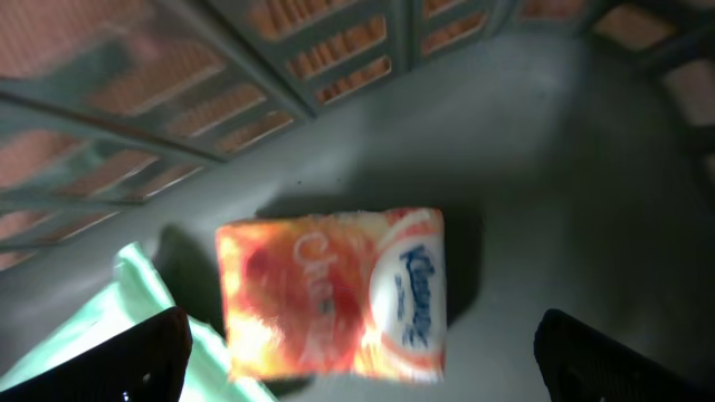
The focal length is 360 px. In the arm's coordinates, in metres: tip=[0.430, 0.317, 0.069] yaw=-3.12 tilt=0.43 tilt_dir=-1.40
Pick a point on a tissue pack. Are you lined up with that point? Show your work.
Tissue pack: at (334, 292)
Spot straight below the gripper: (360, 310)
Error right in the image ≈ -0.008 m
Error up in the image ≈ 0.005 m
Image right, in the arm's axes = (cos(yaw), sin(yaw)) = (cos(-3.12), sin(-3.12)) = (-1.000, -0.022)
Image up, in the arm's axes = (-sin(yaw), cos(yaw)) = (0.022, -1.000)
Move = error right × image right + error up × image up = -0.008 × (-1.000, -0.022) + 0.005 × (0.022, -1.000) = (0.008, -0.005) m
Target = tip + move = (0.430, 0.317) + (0.008, -0.005) = (0.438, 0.312) m
Distance to move = √(0.008² + (-0.005)²) = 0.009 m
Lined up (within 0.02 m)? 0.009 < 0.02, so yes
